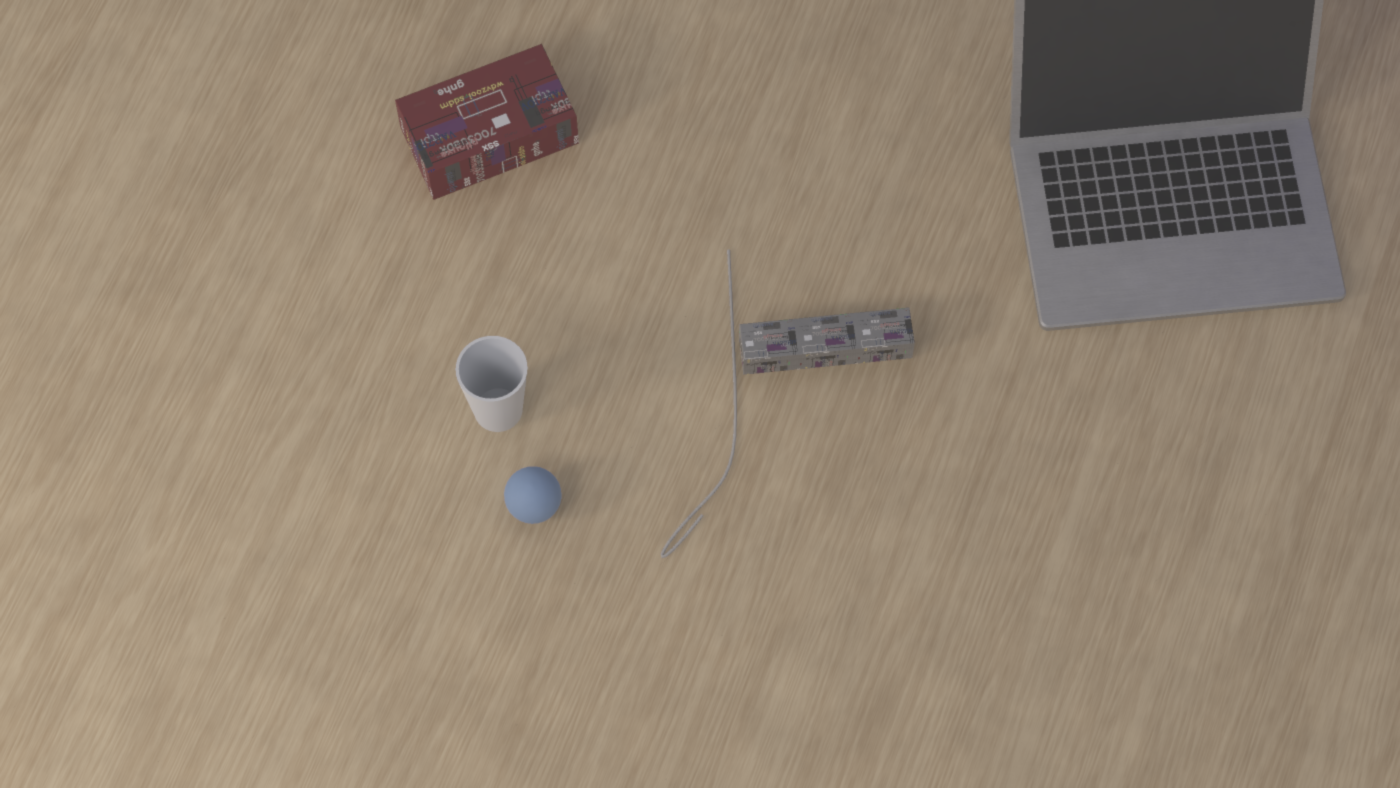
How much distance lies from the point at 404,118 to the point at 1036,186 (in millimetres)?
660

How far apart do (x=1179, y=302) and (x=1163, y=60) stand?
250mm

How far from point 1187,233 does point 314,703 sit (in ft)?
3.318

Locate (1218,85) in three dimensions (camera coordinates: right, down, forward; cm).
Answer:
(53.9, -32.0, 300.9)

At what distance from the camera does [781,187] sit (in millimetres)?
3030

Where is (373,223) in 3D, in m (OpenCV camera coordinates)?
(-0.340, -0.177, 3.014)

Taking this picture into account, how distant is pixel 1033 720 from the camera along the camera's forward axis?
9.201 feet

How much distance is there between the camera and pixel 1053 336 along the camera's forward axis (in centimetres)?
296.4

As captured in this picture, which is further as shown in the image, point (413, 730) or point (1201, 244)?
point (1201, 244)

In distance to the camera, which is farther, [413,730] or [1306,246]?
[1306,246]

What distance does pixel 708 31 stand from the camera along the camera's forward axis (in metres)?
3.103

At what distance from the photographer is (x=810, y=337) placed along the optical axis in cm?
292.0

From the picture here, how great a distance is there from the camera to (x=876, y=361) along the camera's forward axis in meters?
2.951

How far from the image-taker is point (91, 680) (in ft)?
9.252

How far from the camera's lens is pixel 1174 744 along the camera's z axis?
2.795 meters

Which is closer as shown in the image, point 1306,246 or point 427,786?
point 427,786

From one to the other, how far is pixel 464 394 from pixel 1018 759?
2.121ft

